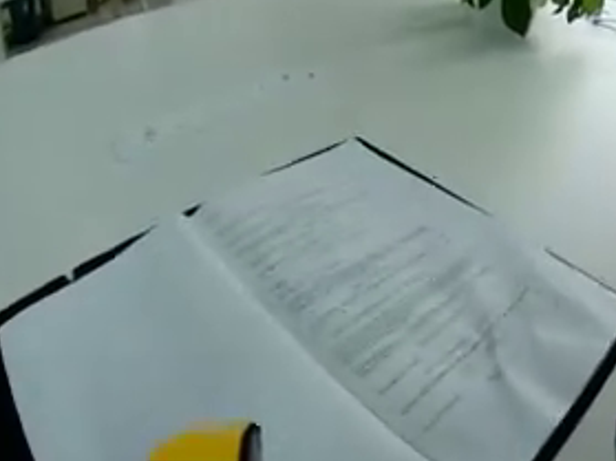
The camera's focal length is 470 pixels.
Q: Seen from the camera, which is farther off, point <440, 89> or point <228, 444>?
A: point <440, 89>
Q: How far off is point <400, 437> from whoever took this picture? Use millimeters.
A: around 223 mm
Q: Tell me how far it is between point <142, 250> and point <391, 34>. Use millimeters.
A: around 605 mm
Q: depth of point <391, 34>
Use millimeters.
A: around 755 mm
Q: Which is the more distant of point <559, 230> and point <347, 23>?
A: point <347, 23>
